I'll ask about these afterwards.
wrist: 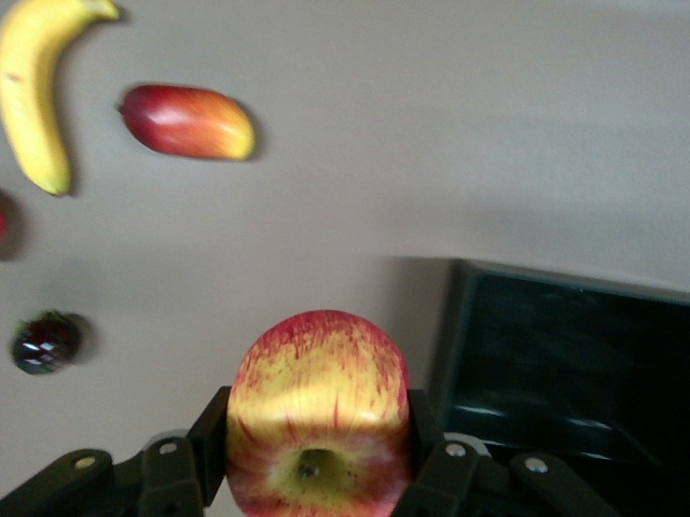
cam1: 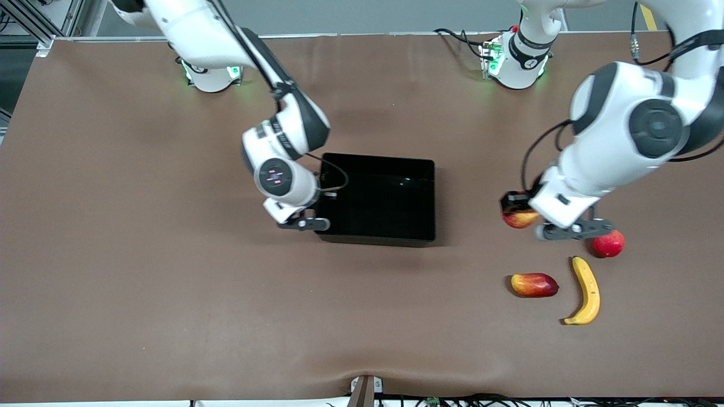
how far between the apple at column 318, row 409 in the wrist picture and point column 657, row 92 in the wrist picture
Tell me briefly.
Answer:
They're about 50.1 cm apart.
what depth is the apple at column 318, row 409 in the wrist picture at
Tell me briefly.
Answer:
Around 12.2 cm.
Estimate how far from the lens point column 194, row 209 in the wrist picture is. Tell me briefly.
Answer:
Maybe 43.7 cm.
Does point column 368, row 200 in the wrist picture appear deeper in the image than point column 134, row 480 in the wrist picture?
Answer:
Yes.
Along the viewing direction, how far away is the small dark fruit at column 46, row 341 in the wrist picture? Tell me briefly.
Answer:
Depth: 41.7 cm.
